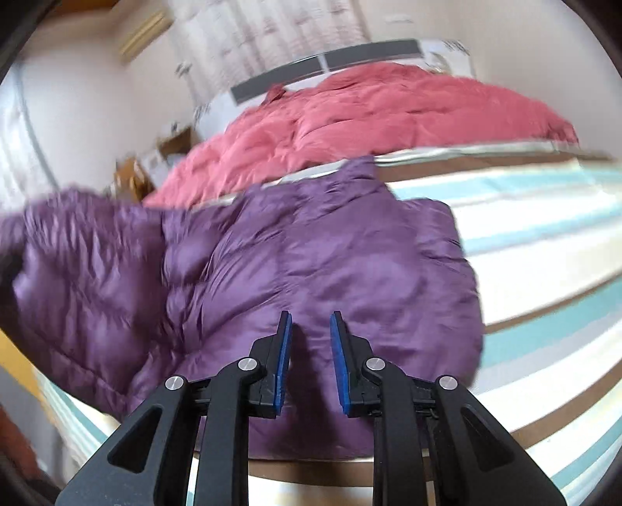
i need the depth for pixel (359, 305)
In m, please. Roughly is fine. 0.15 m.
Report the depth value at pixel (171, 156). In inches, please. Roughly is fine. 79 in.
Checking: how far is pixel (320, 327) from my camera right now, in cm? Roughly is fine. 14 cm.
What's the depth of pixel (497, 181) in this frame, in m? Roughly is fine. 0.25 m.
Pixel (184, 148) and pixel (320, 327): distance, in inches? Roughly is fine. 113 in.
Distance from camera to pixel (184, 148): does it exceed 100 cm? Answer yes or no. Yes.
